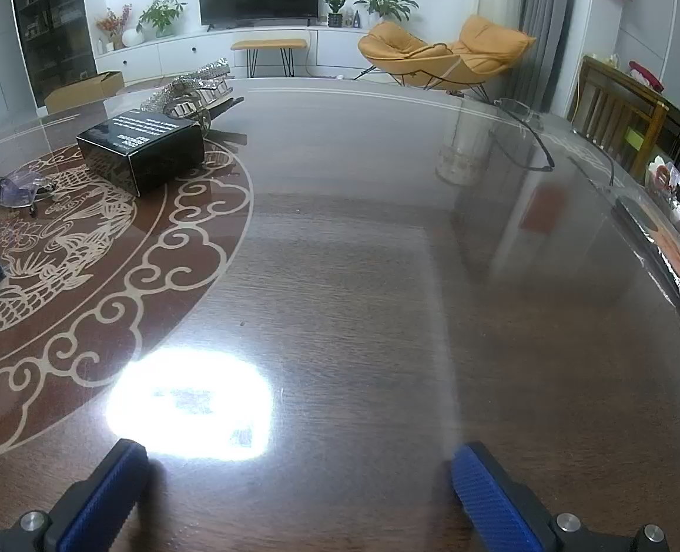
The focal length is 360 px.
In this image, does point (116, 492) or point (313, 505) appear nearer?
point (116, 492)

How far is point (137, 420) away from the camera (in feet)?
0.34

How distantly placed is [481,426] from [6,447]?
0.612ft

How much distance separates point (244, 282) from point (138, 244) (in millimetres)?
70

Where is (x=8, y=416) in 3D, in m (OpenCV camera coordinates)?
(-0.137, 0.052, 0.094)

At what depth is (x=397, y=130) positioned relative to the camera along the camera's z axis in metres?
0.31

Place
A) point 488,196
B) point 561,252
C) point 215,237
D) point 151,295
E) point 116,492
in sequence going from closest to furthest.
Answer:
1. point 116,492
2. point 151,295
3. point 215,237
4. point 561,252
5. point 488,196

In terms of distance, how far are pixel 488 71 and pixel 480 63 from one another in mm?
60

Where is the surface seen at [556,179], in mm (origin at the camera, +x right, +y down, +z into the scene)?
(204, -99, 291)

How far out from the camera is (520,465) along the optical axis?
10.4 cm

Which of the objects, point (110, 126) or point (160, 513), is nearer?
point (160, 513)

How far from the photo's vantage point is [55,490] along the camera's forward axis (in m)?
0.08

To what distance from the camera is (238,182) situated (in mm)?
219

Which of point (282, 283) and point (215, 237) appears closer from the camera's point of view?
point (282, 283)

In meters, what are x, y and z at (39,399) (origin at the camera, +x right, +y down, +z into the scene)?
(-0.121, 0.045, 0.103)

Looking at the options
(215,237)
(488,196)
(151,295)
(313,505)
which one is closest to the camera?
(313,505)

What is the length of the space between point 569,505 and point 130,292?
206 millimetres

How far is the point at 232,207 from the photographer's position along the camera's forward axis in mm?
199

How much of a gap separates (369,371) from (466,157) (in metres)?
0.23

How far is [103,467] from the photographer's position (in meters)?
0.07

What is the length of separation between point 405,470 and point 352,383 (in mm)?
36

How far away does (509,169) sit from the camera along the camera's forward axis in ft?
0.92

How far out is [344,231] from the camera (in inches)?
7.41
